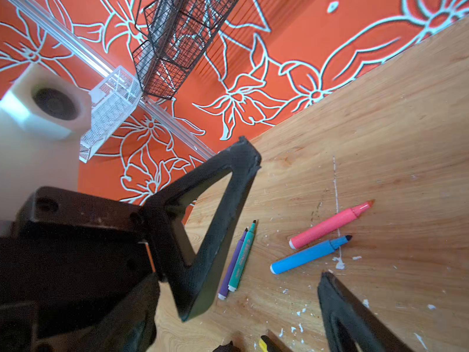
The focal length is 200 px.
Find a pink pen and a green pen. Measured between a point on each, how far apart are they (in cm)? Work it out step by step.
Pink pen: at (349, 214), depth: about 25.0 cm
Green pen: at (242, 258), depth: about 35.8 cm
Offset across the image: about 16.6 cm
Depth offset = 35.8 - 25.0 = 10.8 cm
Distance = sqrt(offset across the image^2 + depth offset^2) = sqrt(16.6^2 + 10.8^2) = 19.8 cm
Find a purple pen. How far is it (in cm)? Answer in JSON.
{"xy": [222, 295], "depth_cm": 34.4}
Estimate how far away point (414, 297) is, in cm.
17.4
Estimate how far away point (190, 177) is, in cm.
10.6
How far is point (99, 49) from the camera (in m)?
0.653
